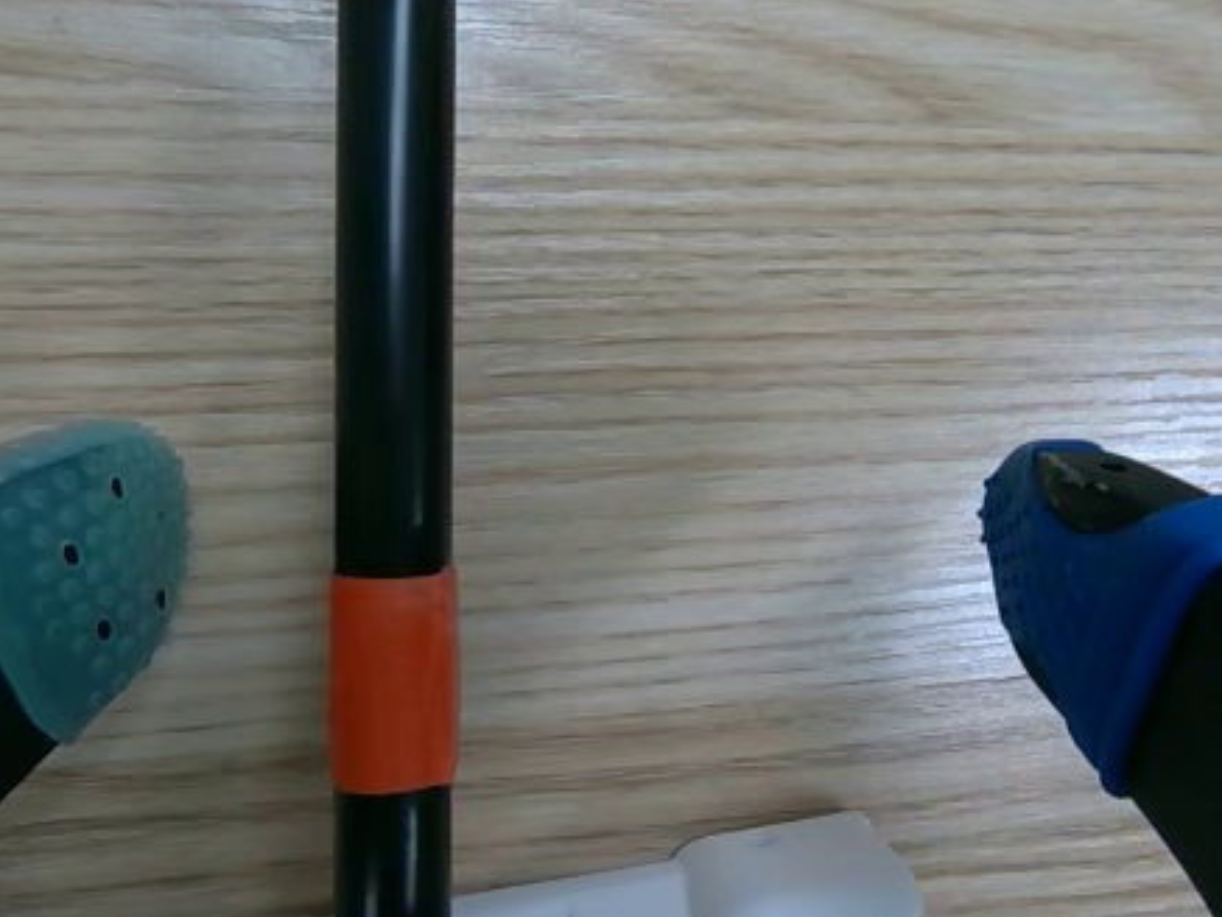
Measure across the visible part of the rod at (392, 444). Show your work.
Actual span ≈ 1.1 cm
Opposite edges: (336, 444), (448, 444)
Span in pixels = 448 - 336 = 112 px
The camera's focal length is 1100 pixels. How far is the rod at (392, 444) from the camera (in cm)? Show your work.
Depth = focal length × actual span / span in pixels = 1100 × 1.1 / 112 = 10.8 cm
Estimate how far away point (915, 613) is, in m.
0.16
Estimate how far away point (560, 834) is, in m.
0.14
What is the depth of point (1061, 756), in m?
0.17
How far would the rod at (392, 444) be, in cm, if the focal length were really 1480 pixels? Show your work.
Depth = focal length × actual span / span in pixels = 1480 × 1.1 / 112 = 14.5 cm
